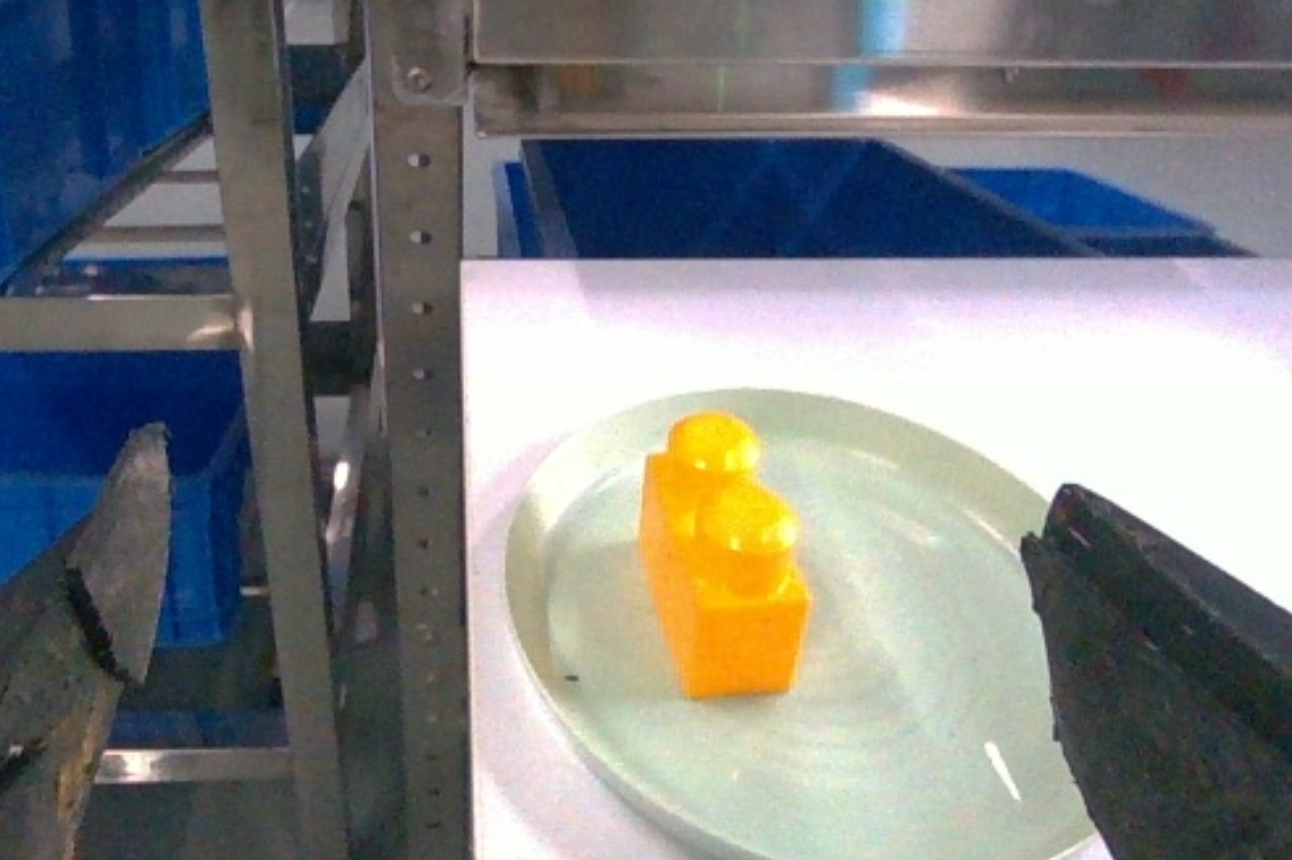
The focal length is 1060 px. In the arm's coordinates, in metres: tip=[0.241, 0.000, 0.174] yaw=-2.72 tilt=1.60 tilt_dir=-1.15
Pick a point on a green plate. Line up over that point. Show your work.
Green plate: at (922, 703)
Spot straight below the gripper: below the picture
Offset right in the picture ≈ 0.112 m
Offset up in the picture ≈ 0.124 m
Picture right, in the arm's axes = (cos(yaw), sin(yaw)) = (cos(-2.72), sin(-2.72)) = (-0.912, -0.409)
Picture up, in the arm's axes = (-sin(yaw), cos(yaw)) = (0.409, -0.912)
Move = offset right × picture right + offset up × picture up = 0.112 × (-0.912, -0.409) + 0.124 × (0.409, -0.912) = (-0.051, -0.159) m
Goal = tip + move = (0.241, 0.000) + (-0.051, -0.159) = (0.190, -0.159) m
Distance to move = √((-0.051)² + (-0.159)²) = 0.167 m
Lined up before moving (within 0.02 m)? 0.167 ≥ 0.02, so no
